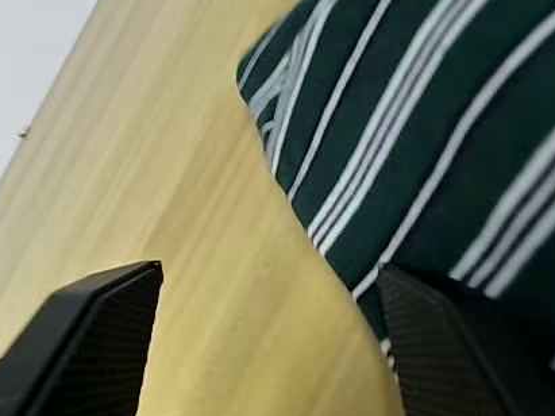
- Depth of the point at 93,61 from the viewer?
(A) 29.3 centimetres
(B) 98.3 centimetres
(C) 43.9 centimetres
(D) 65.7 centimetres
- C
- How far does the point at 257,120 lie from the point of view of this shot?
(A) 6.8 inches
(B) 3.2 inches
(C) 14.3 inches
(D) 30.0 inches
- A
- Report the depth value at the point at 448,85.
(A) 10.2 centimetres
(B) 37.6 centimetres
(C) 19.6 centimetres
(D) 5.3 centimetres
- A
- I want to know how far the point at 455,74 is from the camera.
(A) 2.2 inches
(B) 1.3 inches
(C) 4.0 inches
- C
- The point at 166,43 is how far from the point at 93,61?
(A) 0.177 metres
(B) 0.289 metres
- A
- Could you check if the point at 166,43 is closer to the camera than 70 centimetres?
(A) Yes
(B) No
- A
